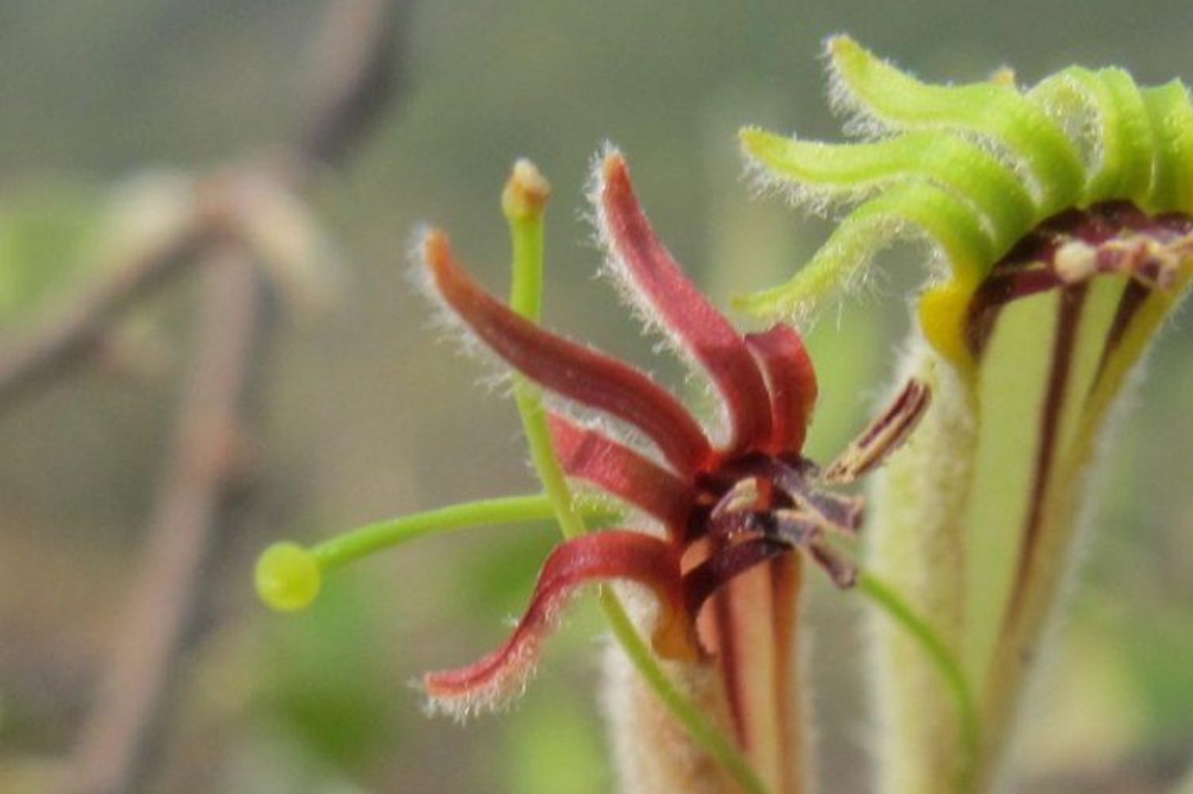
measured depth of the dark red petal @ (683, 306): 75 mm
the red flower @ (667, 459) measured width: 15 mm
